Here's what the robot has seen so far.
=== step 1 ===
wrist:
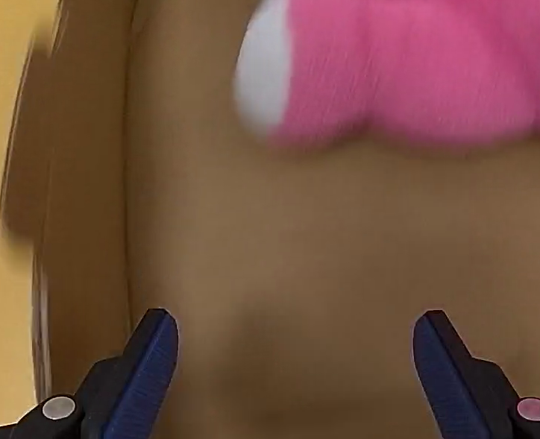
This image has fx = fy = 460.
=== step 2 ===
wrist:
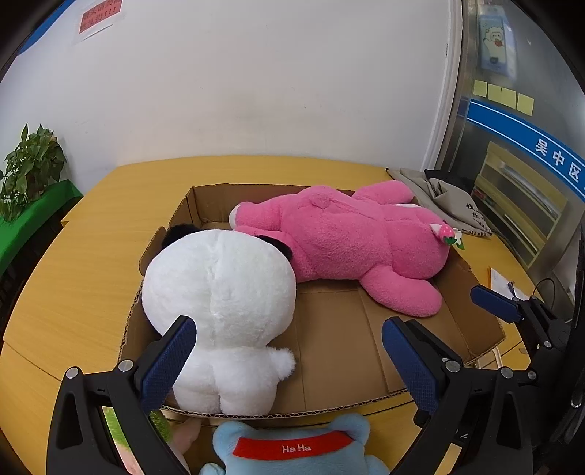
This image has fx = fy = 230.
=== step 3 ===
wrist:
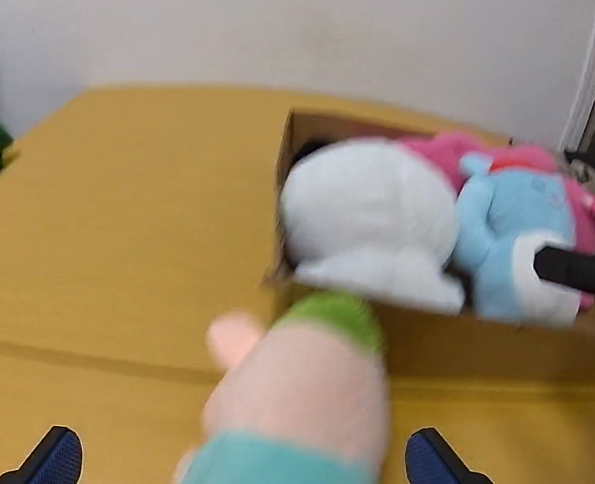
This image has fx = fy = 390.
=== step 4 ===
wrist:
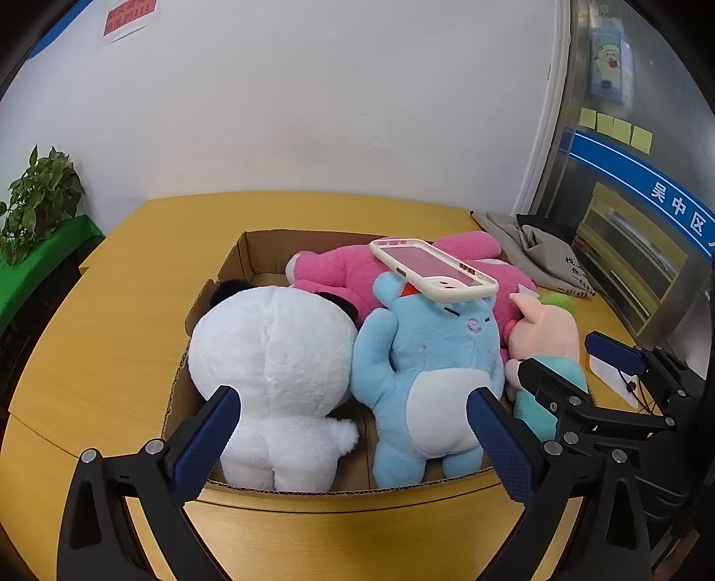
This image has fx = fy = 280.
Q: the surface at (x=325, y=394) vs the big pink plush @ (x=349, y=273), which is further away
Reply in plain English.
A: Of the surface at (x=325, y=394) and the big pink plush @ (x=349, y=273), the one with the larger depth is the big pink plush @ (x=349, y=273).
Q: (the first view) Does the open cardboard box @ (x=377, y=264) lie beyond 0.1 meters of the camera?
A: yes
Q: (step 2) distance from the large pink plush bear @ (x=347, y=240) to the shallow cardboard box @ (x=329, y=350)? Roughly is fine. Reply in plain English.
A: distance from the large pink plush bear @ (x=347, y=240) to the shallow cardboard box @ (x=329, y=350) is roughly 0.14 meters
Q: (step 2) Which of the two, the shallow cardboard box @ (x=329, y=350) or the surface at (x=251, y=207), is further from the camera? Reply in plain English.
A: As for the shallow cardboard box @ (x=329, y=350) and the surface at (x=251, y=207), the farther away is the surface at (x=251, y=207).
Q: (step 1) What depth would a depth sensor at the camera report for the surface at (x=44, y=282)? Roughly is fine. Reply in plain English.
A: The surface at (x=44, y=282) appears at a camera distance of 0.12 meters.
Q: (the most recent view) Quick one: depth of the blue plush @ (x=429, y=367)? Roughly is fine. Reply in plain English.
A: The depth of the blue plush @ (x=429, y=367) is 0.21 meters.
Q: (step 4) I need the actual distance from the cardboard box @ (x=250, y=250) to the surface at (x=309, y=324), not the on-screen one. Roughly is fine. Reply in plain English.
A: The cardboard box @ (x=250, y=250) and the surface at (x=309, y=324) sit about 0.25 meters from each other.
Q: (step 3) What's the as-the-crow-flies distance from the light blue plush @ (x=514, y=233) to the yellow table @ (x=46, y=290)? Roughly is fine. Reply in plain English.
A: From the light blue plush @ (x=514, y=233) to the yellow table @ (x=46, y=290) it is 0.42 meters.
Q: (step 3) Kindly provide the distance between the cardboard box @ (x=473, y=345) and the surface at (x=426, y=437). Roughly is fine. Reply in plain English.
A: Between the cardboard box @ (x=473, y=345) and the surface at (x=426, y=437), the distance is 0.19 meters.
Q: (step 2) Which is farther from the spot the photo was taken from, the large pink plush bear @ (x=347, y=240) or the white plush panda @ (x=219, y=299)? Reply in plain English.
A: Looking at the large pink plush bear @ (x=347, y=240) and the white plush panda @ (x=219, y=299), the one further back is the large pink plush bear.
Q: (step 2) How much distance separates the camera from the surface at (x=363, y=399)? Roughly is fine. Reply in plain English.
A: The estimated depth of the surface at (x=363, y=399) from the camera is 0.21 meters.
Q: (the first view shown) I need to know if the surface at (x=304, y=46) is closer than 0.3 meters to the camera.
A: yes
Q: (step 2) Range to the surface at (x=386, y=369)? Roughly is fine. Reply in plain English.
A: The depth of the surface at (x=386, y=369) is 0.23 meters.
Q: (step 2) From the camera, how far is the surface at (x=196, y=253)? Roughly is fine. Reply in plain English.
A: The camera depth at the surface at (x=196, y=253) is 0.18 meters.
